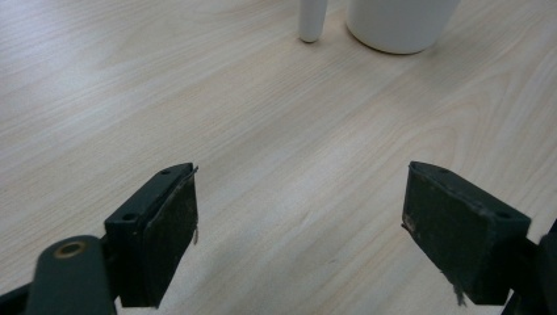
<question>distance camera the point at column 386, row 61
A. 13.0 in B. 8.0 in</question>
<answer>B.</answer>
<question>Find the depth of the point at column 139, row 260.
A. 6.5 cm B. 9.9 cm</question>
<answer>A.</answer>
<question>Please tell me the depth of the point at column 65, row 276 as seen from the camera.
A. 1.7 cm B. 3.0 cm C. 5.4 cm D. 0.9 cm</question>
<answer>C.</answer>
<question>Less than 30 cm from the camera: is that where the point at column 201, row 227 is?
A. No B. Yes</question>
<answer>B.</answer>
